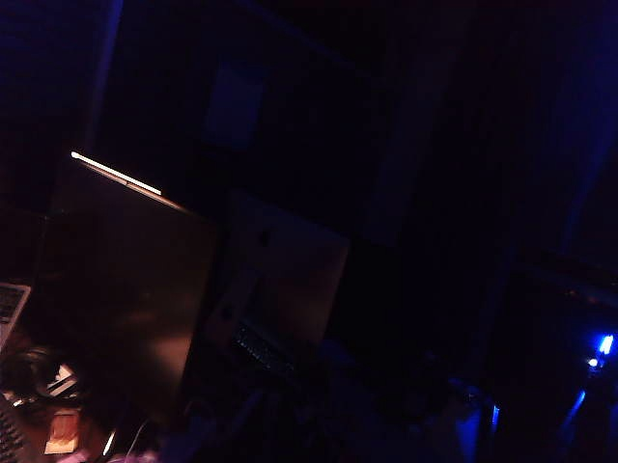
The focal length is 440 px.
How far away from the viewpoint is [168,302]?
88.6 centimetres

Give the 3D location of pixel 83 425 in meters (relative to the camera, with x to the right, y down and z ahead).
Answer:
(-0.503, 0.427, 0.960)

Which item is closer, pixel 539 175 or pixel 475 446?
pixel 475 446

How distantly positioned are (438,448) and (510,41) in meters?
2.48

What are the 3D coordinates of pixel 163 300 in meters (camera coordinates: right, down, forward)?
(-0.307, 0.143, 0.895)

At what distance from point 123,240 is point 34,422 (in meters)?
0.42

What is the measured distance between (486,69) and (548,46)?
13.93 inches

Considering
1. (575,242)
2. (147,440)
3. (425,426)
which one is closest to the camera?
(147,440)

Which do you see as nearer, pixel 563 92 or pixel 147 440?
pixel 147 440

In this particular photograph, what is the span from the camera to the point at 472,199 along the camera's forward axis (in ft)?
8.87

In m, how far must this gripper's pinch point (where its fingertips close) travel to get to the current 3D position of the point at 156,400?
0.91

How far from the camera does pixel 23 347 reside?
1.10 m

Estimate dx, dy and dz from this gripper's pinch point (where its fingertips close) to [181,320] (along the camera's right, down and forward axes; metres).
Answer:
(-0.252, 0.140, 0.766)

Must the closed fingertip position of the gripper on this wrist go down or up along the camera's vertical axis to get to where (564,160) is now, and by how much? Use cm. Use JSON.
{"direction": "up", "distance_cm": 43.4}

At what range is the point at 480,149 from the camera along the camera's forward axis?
8.886 feet

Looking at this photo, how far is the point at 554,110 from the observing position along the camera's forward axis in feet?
8.36

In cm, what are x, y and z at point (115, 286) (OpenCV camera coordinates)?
(-45.2, 12.9, 100.1)

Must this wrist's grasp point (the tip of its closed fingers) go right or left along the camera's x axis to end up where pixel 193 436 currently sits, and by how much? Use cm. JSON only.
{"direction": "left", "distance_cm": 25.9}

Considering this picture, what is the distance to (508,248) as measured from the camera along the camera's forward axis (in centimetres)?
259.1

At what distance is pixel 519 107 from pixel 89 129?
2318 millimetres

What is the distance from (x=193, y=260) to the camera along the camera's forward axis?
0.85 metres

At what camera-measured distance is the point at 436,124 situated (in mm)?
2836

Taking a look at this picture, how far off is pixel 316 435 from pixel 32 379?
67.5 centimetres

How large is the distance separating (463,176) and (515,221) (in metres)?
0.41

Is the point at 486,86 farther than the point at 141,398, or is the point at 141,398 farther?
the point at 486,86

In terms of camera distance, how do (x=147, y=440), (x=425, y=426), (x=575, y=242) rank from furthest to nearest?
(x=575, y=242)
(x=425, y=426)
(x=147, y=440)

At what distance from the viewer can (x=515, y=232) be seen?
2587mm
